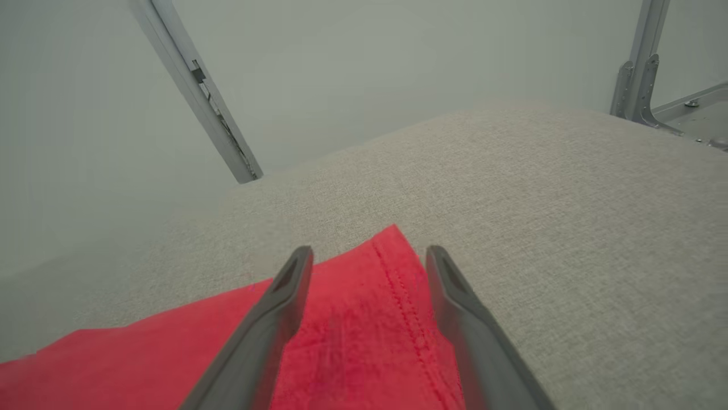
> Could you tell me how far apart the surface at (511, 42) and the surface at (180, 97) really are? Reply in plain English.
I'd say 700 millimetres.
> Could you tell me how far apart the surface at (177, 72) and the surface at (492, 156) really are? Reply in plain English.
I'd say 596 millimetres.
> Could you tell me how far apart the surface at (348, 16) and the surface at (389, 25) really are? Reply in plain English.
I'd say 82 millimetres.
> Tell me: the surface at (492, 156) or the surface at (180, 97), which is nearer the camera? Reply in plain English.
The surface at (492, 156).
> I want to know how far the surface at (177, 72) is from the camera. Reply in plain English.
Its depth is about 526 millimetres.
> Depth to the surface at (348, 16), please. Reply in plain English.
That's 526 millimetres.
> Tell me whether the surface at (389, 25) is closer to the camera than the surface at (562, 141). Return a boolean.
false
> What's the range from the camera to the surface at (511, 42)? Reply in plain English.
Looks like 598 millimetres.
